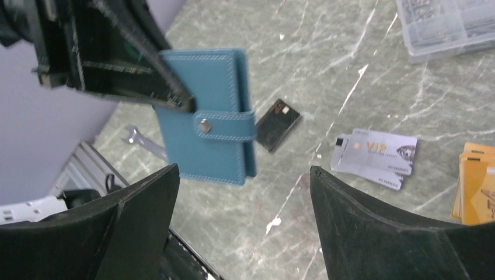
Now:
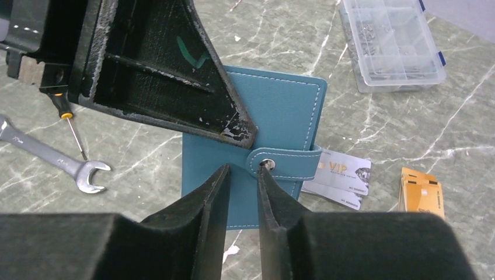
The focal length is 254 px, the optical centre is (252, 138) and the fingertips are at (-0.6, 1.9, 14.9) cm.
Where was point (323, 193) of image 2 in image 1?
[359, 173]
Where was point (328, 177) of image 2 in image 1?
[365, 157]
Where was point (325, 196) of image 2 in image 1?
[361, 175]
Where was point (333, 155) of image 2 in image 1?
[371, 134]
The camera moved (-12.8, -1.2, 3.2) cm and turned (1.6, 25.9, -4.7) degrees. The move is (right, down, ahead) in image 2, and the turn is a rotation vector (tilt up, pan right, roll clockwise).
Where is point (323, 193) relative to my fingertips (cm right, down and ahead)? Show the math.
Same point in image 1: (359, 173)
Lens distortion: small
With the camera's turn undone = (359, 173) rotated by (-1.6, -25.9, 4.7) degrees = (236, 181)
Parallax in x = 236 - 323 = -87 px
Pixels from centre = 236 - 252 = -16 px
Depth = (focal length * move right - pixels from centre * move ahead) / parallax = (254 * (-12.8) - (-16) * 3.2) / (-87) = (-3251.2 - (-51.2)) / (-87) = -3200 / (-87) = 36.8 cm
Right of the camera = (x - centre x) * depth / focal length = (323 - 252) * 36.8 / 254 = 10.3 cm
Down from the camera = (y - centre y) * depth / focal length = (193 - 138) * 36.8 / 254 = 8.0 cm
From the fingertips = (right, down, depth) - fingertips = (10.3, 8.0, 36.8) - (-0.6, 1.9, 14.9) = (10.9, 6.1, 21.9) cm
Between the fingers? no
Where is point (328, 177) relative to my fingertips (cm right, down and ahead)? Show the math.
Same point in image 1: (365, 157)
Lens distortion: small
With the camera's turn undone = (365, 157) rotated by (-1.6, -25.9, 4.7) degrees = (242, 166)
Parallax in x = 242 - 328 = -86 px
Pixels from centre = 242 - 252 = -10 px
Depth = (focal length * move right - pixels from centre * move ahead) / parallax = (254 * (-12.8) - (-10) * 3.2) / (-86) = (-3251.2 - (-32)) / (-86) = -3219.2 / (-86) = 37.4 cm
Right of the camera = (x - centre x) * depth / focal length = (328 - 252) * 37.4 / 254 = 11.2 cm
Down from the camera = (y - centre y) * depth / focal length = (177 - 138) * 37.4 / 254 = 5.7 cm
From the fingertips = (right, down, depth) - fingertips = (11.2, 5.7, 37.4) - (-0.6, 1.9, 14.9) = (11.8, 3.8, 22.5) cm
Between the fingers? no
